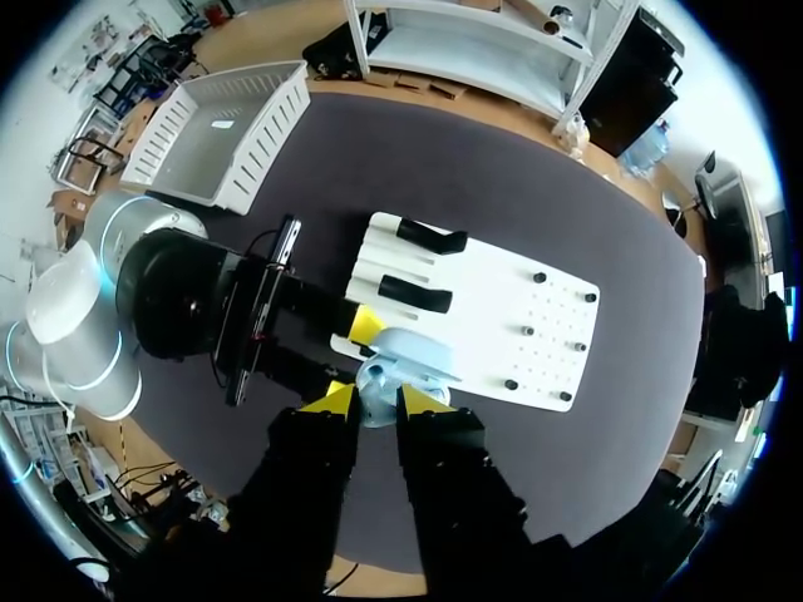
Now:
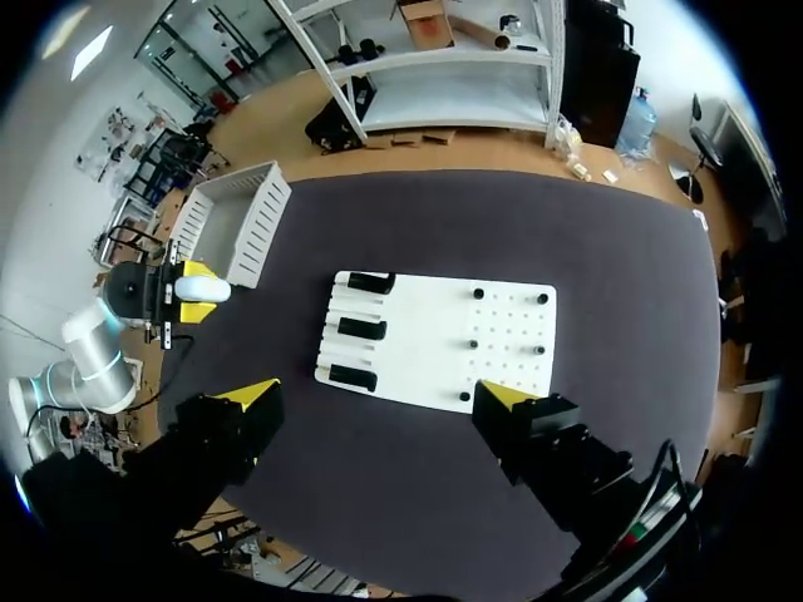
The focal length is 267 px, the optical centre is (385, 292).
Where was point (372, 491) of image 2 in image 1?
[389, 480]
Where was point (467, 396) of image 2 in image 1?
[514, 386]
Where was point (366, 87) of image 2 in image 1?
[382, 23]
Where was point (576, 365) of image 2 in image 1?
[600, 365]
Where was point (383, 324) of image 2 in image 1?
[446, 294]
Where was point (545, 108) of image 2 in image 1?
[563, 98]
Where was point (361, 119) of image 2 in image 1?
[369, 53]
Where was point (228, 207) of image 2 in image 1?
[218, 111]
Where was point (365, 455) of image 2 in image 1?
[387, 443]
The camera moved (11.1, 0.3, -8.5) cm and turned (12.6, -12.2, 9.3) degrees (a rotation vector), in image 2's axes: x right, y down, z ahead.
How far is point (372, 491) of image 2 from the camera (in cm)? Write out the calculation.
Match in image 1: (389, 480)
Lens distortion: too large to triangulate
Depth by eye ~ 27.8 cm
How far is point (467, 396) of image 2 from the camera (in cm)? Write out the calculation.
Match in image 1: (514, 386)
Lens distortion: too large to triangulate
Depth by eye ~ 27.0 cm
